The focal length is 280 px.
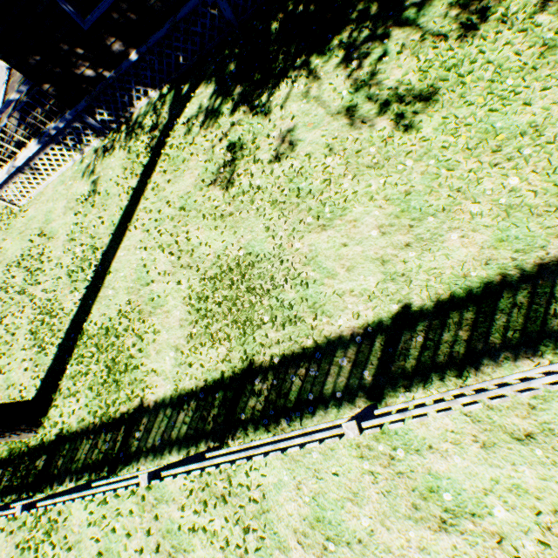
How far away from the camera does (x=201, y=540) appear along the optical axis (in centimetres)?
406

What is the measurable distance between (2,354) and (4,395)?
4.36 feet

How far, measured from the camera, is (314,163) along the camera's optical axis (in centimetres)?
508

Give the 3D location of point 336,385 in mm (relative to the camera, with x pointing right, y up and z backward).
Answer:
(806, -1486, -3881)

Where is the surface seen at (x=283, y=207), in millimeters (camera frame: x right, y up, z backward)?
(88, 1318, -5113)

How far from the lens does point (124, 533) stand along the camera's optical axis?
4734 mm

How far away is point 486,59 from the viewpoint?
4.13 metres

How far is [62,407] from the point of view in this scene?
6320mm

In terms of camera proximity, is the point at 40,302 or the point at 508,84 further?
the point at 40,302

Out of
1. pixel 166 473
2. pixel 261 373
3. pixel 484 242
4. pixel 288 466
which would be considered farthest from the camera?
pixel 261 373

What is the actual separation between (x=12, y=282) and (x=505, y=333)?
12.7m

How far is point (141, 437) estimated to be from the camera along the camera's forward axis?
16.8 feet

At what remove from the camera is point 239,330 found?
4.77 metres

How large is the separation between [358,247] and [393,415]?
2490 millimetres

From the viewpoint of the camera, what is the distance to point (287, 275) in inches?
185

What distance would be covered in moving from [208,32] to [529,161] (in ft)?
26.3

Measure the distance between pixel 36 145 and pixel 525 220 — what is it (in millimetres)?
12072

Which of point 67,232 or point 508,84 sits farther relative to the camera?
point 67,232

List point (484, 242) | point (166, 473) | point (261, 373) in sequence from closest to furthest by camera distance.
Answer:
1. point (166, 473)
2. point (484, 242)
3. point (261, 373)

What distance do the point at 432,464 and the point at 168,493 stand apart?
407 centimetres

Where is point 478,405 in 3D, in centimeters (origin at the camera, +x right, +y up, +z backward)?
(149, -95, -208)

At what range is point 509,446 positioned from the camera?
2961 millimetres

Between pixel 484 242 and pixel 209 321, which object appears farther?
pixel 209 321
